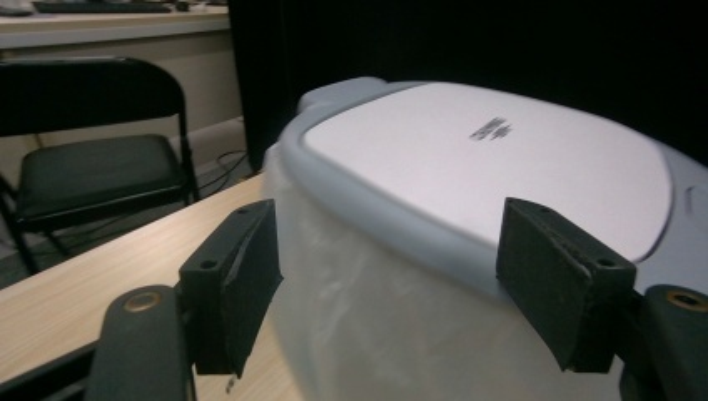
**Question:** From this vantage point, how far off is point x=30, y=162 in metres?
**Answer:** Estimated at 1.01 meters.

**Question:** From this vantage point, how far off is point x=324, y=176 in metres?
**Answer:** Estimated at 0.15 meters.

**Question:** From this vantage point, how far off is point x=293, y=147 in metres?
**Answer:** Estimated at 0.16 meters.

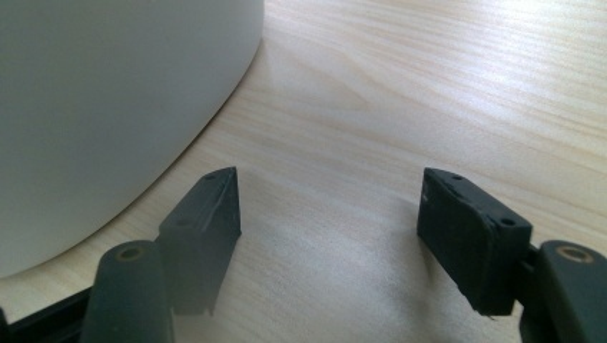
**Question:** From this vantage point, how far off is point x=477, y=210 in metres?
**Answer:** Estimated at 0.07 meters.

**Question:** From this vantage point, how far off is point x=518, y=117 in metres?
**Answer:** Estimated at 0.13 meters.

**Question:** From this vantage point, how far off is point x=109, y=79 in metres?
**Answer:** Estimated at 0.08 meters.

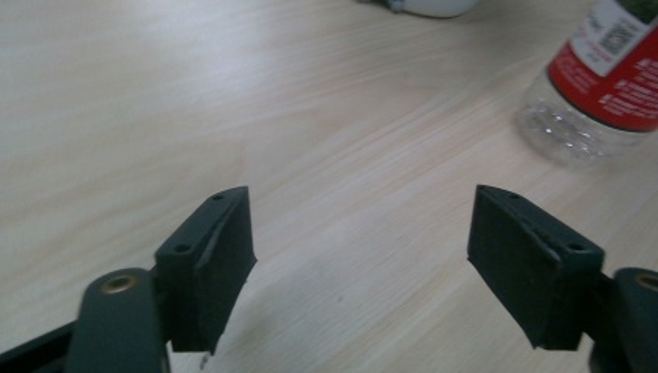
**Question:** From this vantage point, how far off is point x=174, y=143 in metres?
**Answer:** Estimated at 0.17 meters.

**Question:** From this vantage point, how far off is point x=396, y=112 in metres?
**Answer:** Estimated at 0.20 meters.

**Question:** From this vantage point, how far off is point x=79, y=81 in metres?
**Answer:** Estimated at 0.19 meters.

